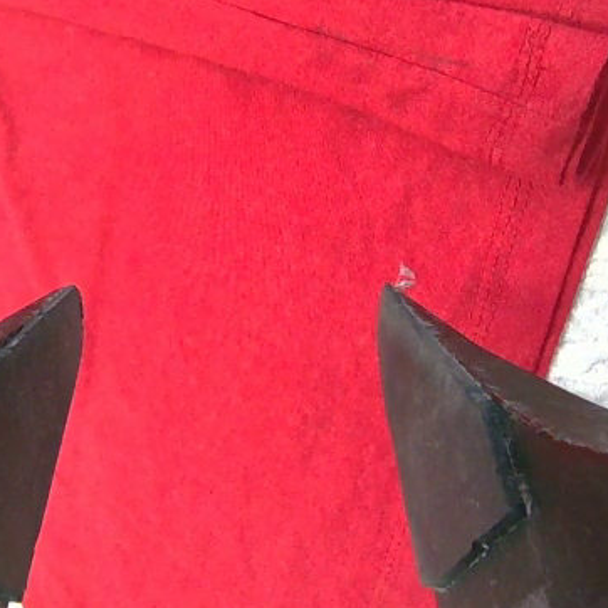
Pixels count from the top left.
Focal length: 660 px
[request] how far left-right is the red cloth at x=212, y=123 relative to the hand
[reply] left 1.1 cm
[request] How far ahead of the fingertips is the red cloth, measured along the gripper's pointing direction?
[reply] 12.5 cm
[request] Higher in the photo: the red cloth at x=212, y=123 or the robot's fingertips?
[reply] the red cloth at x=212, y=123
